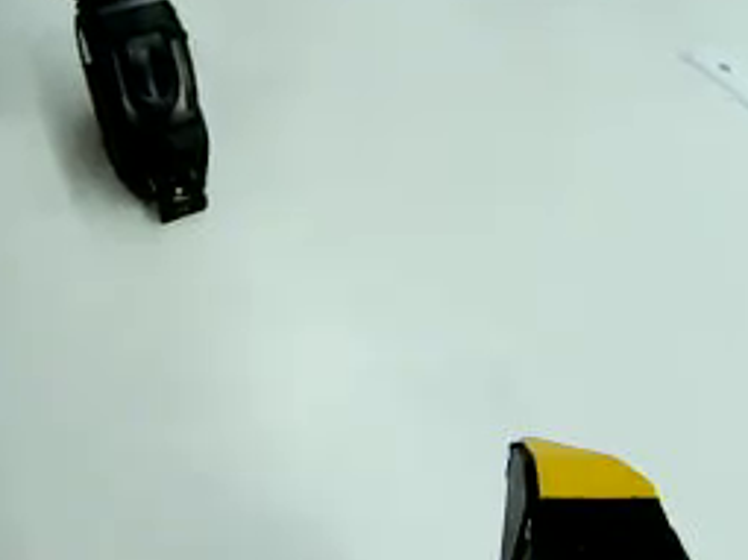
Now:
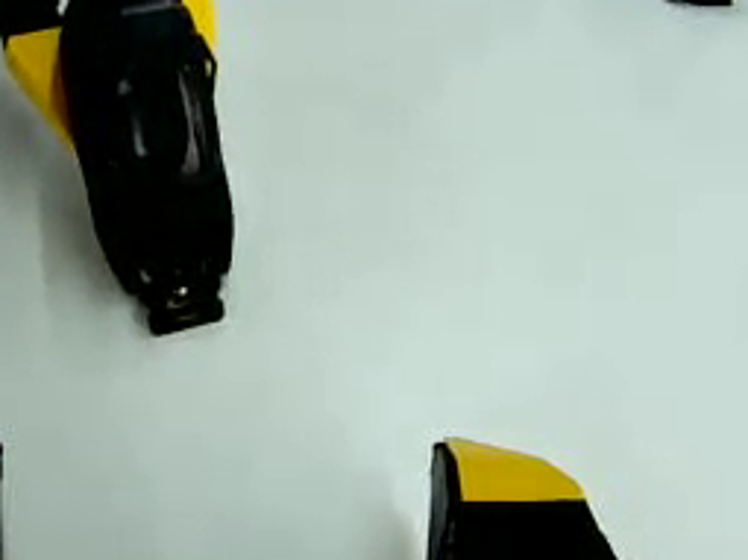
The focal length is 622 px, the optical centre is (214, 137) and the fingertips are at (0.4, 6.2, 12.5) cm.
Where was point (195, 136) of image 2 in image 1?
[184, 87]
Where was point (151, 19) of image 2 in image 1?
[150, 8]
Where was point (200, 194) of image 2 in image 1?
[193, 122]
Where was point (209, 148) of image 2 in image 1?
[191, 95]
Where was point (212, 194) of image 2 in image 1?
[200, 122]
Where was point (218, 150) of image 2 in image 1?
[195, 97]
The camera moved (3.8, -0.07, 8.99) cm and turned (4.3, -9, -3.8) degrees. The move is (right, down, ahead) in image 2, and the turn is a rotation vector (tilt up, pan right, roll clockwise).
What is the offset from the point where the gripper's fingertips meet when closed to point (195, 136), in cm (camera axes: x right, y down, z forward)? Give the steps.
In image 1: (184, 87)
Lens distortion: small
Corrected for the turn = (184, 87) rotated by (-4.3, 9, 3.8) degrees = (284, 135)
Parallax in x = 284 - 195 = 89 px
Pixels from centre = 284 - 214 = 70 px
Depth = (focal length * move right - pixels from centre * move ahead) / parallax = (622 * 3.8 - 70 * 8.99) / 89 = (2363.6 - 629.3) / 89 = 1734.3 / 89 = 19.5 cm
Right of the camera = (x - centre x) * depth / focal length = (195 - 214) * 19.5 / 622 = -0.6 cm
Down from the camera = (y - centre y) * depth / focal length = (136 - 137) * 19.5 / 622 = 0.0 cm
From the fingertips = (right, down, depth) - fingertips = (-0.6, 0.0, 19.5) - (0.4, 6.2, 12.5) = (-1.0, -6.2, 7.0) cm
Between the fingers? no
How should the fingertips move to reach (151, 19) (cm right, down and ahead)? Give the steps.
In image 1: (150, 8)
Lens distortion: small
Corrected for the turn = (150, 8) rotated by (-4.3, 9, 3.8) degrees = (255, 56)
Parallax in x = 255 - 151 = 104 px
Pixels from centre = 255 - 214 = 41 px
Depth = (focal length * move right - pixels from centre * move ahead) / parallax = (622 * 3.8 - 41 * 8.99) / 104 = (2363.6 - 368.59) / 104 = 1995.01 / 104 = 19.2 cm
Right of the camera = (x - centre x) * depth / focal length = (151 - 214) * 19.2 / 622 = -1.9 cm
Down from the camera = (y - centre y) * depth / focal length = (19 - 137) * 19.2 / 622 = -3.6 cm
From the fingertips = (right, down, depth) - fingertips = (-1.9, -3.6, 19.2) - (0.4, 6.2, 12.5) = (-2.3, -9.8, 6.7) cm
Between the fingers? no
